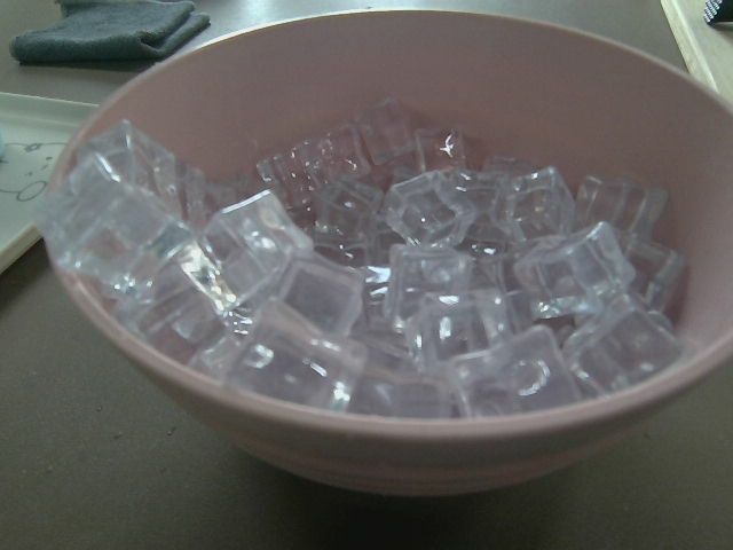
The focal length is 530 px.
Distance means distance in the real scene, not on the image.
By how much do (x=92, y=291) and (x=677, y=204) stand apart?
0.175 m

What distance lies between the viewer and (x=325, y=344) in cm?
12.2

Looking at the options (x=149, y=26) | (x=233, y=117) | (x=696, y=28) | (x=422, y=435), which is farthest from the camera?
(x=149, y=26)

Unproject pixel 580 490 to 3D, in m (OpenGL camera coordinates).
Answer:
(0.071, -0.071, -0.177)

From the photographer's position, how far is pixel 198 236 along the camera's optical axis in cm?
14.7

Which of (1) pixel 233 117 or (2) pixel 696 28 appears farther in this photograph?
(2) pixel 696 28

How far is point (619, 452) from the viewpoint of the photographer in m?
0.187

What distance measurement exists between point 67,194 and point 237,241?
0.143 feet

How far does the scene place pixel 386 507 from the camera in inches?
6.86

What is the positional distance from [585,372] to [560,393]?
14 millimetres

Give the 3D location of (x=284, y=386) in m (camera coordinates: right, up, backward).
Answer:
(-0.018, -0.023, -0.113)

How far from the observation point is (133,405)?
0.205 metres

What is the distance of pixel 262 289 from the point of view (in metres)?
0.140

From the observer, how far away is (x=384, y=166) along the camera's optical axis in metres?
0.239

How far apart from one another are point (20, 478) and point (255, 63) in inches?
6.97

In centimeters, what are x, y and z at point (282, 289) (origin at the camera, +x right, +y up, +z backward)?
(-2.2, -0.3, -14.0)

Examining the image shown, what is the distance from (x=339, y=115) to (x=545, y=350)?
0.155m

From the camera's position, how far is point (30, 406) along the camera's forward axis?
0.676ft

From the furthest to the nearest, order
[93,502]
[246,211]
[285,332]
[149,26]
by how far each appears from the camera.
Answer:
[149,26]
[93,502]
[246,211]
[285,332]

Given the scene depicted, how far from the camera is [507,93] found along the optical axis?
0.228 m

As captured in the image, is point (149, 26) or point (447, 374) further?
point (149, 26)

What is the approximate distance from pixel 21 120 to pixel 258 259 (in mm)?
318

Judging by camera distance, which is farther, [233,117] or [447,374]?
[233,117]
